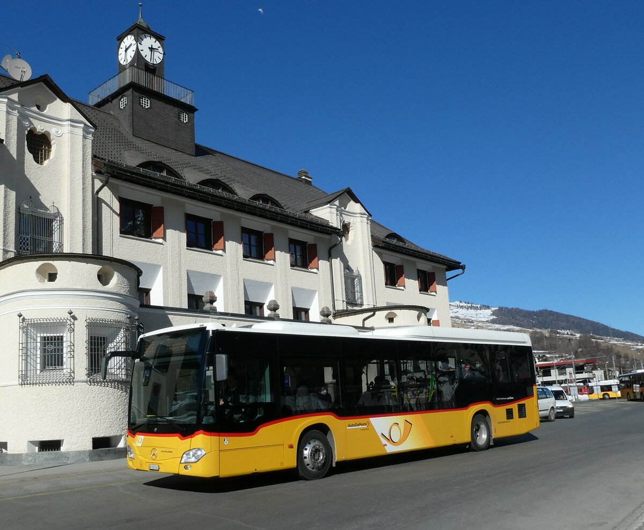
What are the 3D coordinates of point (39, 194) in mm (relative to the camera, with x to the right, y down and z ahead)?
(-8490, -2133, 20078)

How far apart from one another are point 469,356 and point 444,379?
4.23 feet

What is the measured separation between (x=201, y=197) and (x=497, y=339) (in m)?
12.0

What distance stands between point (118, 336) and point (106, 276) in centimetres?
165

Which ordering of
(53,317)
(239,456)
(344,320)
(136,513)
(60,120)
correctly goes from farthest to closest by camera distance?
(344,320)
(60,120)
(53,317)
(239,456)
(136,513)

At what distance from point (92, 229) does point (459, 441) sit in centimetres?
1286

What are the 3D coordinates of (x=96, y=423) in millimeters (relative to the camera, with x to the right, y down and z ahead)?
(-5699, 3998, 16844)

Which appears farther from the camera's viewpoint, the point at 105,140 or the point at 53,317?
the point at 105,140

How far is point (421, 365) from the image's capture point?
1521 cm

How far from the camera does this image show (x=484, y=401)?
1688 centimetres

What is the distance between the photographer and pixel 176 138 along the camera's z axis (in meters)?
30.0

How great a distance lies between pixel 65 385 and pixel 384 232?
871 inches

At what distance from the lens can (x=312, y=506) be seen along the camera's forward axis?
9117 millimetres

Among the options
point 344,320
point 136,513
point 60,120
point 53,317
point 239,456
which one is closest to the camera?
point 136,513

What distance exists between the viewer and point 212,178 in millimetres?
25625

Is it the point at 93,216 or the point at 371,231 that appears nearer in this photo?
the point at 93,216

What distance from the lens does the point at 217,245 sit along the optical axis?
2541cm

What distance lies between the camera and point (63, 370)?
1678cm

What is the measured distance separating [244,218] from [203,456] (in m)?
16.8

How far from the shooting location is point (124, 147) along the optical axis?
25.3 metres

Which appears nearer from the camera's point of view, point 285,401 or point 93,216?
point 285,401

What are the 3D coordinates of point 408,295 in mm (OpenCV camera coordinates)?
(4524, 1607, 35031)

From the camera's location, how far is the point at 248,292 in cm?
2634
